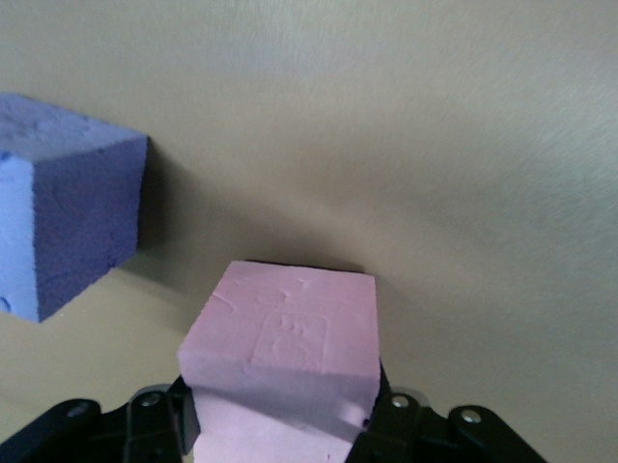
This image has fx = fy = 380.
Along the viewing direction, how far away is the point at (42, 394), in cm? 23.9
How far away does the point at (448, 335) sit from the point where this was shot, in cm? 17.5
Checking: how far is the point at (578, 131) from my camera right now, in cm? 13.2
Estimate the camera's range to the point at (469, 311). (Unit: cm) 16.8
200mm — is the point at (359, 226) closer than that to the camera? Yes.
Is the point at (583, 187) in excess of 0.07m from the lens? Yes.
